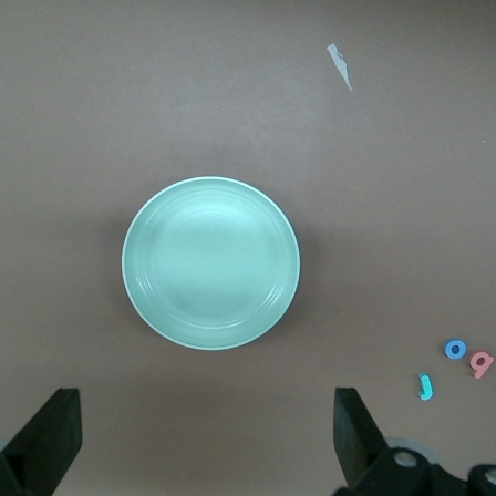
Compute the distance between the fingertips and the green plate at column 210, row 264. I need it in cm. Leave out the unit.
33.7
